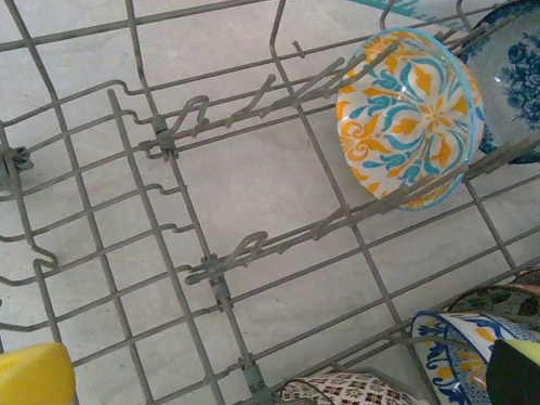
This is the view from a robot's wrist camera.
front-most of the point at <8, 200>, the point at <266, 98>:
the point at <8, 200>
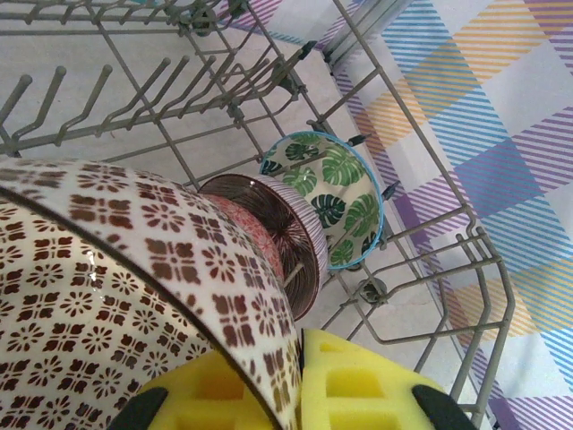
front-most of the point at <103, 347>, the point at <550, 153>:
the point at <103, 347>
